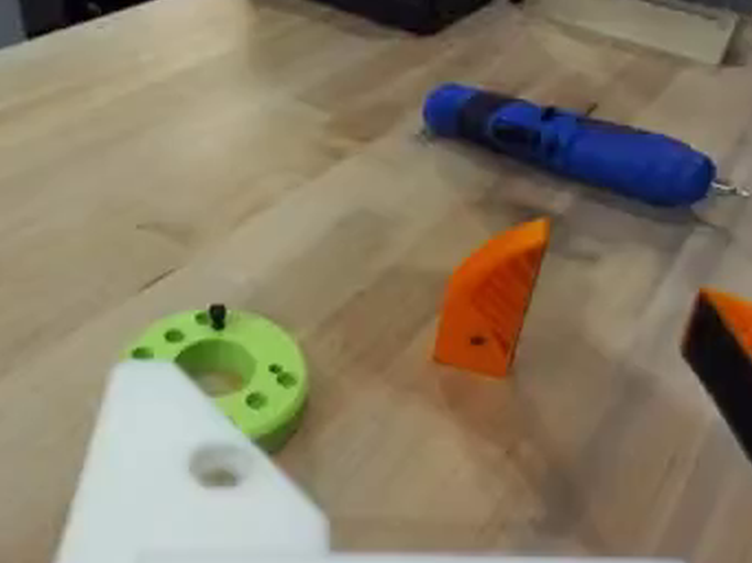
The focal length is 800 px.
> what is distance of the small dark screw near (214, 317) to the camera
About 39.1 centimetres.
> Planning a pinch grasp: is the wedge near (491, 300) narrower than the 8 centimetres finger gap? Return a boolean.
True
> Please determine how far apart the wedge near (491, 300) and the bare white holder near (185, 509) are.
About 30.1 centimetres.
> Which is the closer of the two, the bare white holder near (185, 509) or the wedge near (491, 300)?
The bare white holder.
